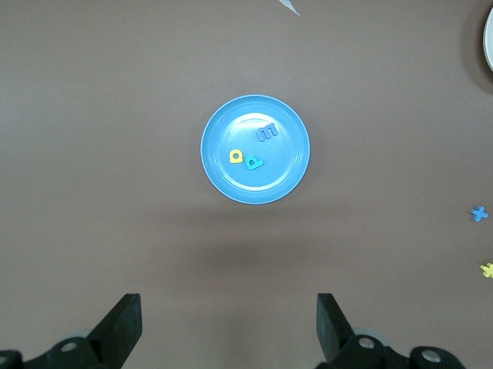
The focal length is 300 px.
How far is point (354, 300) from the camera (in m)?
0.601
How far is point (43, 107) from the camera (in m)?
0.556
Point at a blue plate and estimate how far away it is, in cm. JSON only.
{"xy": [256, 141], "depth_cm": 55.5}
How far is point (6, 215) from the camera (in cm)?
58.7
